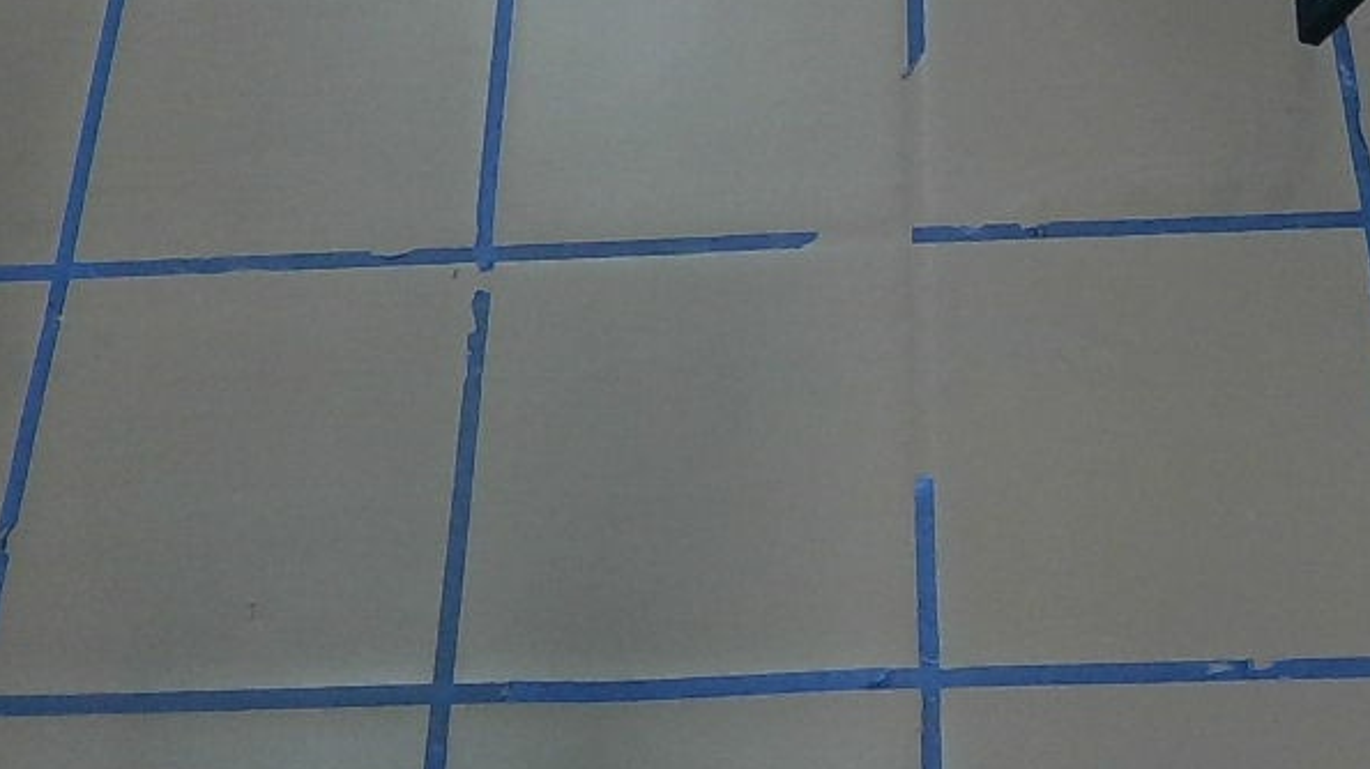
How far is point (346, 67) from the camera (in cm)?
95.0
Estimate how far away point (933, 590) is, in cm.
80.0
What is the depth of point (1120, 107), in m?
0.910
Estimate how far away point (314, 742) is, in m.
0.789
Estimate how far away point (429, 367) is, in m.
0.868
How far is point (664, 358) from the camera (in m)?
0.864
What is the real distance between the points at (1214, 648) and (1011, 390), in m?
0.164
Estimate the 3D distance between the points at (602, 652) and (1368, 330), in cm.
42.9
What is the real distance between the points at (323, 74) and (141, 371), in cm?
19.9
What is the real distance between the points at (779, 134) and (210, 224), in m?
0.326
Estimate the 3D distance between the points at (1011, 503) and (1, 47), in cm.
66.6
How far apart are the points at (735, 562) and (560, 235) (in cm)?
21.5
